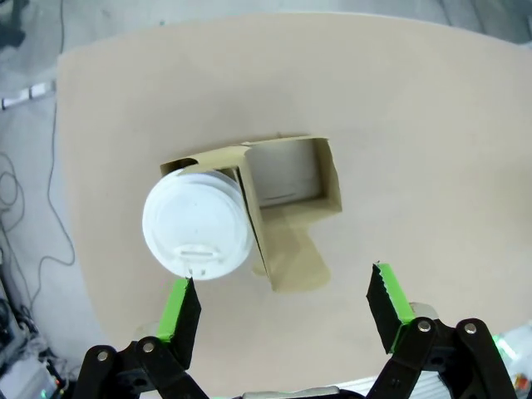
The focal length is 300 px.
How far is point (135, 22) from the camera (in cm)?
116.9
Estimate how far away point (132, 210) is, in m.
0.398
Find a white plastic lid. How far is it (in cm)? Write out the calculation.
Pixel: (196, 230)
Endpoints: (183, 175), (208, 278)
Apparent span = sqrt((208 - 183)**2 + (278 - 175)**2) = 106 px
True span ~ 8.3 cm
Depth = focal length * true span / apparent span = 300 * 8.3 / 106 = 23.5 cm
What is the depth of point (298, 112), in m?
0.385
